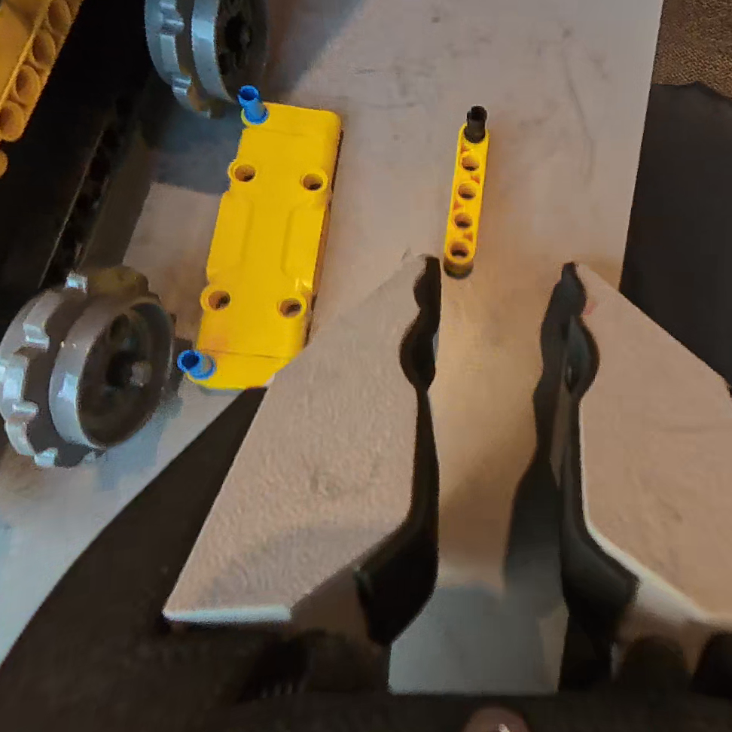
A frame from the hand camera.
For my depth test, please say which of point (320, 503) and point (57, 265) is the farther object.
point (57, 265)
distance the holed beam seen at (467, 200) and point (532, 146)
Report lengths in meters. Number only.
0.028
Checking: how far is the holed beam seen at (467, 200) from my camera right now in meters? Number only.
0.150
depth from camera for point (60, 422)
Report lengths in meters. Number only.
0.124
